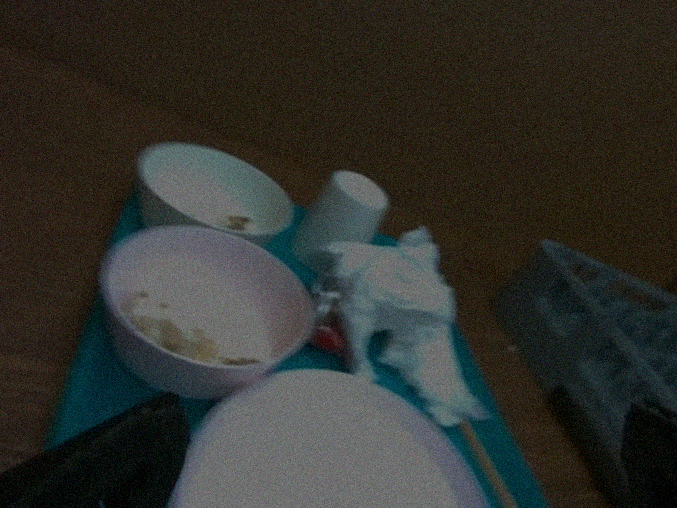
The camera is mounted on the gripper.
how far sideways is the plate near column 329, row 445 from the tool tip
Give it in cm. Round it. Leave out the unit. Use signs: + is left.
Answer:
5
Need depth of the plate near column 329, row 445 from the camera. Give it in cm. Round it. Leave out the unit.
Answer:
28
